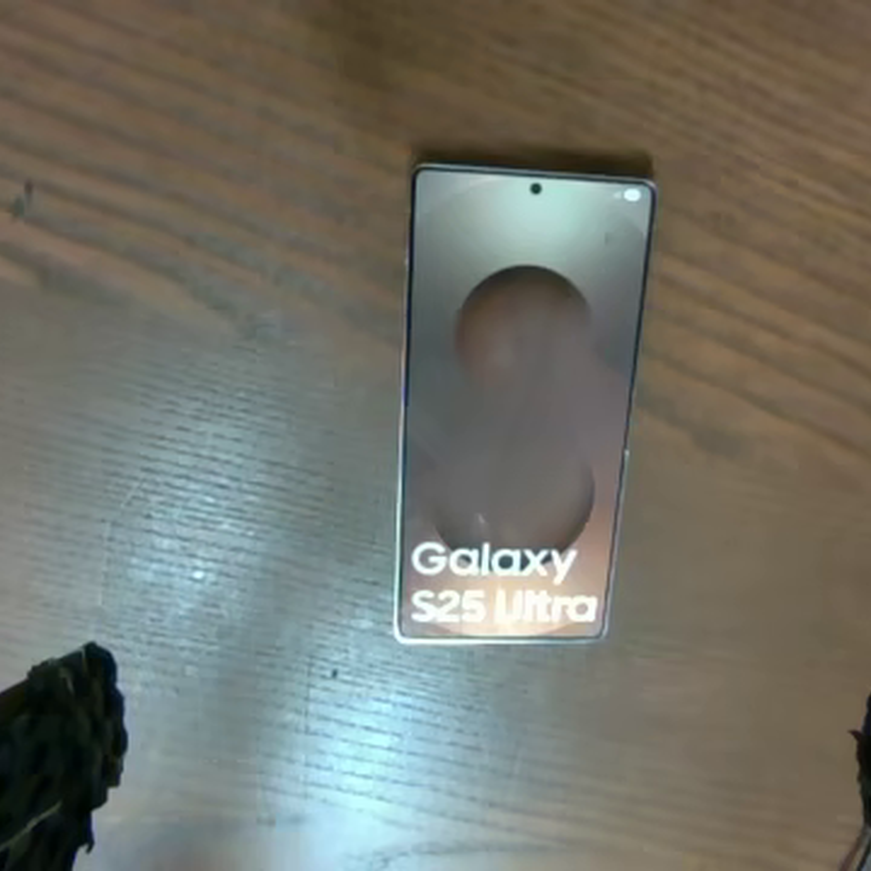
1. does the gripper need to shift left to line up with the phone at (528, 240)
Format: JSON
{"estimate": false}
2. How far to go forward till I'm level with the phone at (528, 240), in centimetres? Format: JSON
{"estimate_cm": 17.4}
